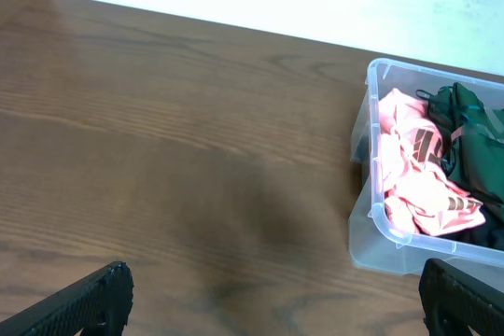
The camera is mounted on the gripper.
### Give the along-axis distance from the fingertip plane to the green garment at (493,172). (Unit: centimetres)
about 20.6 centimetres

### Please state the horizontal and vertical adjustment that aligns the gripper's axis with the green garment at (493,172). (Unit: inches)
right 9.1 inches; down 2.7 inches

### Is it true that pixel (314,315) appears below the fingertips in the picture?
yes

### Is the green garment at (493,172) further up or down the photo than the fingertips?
up

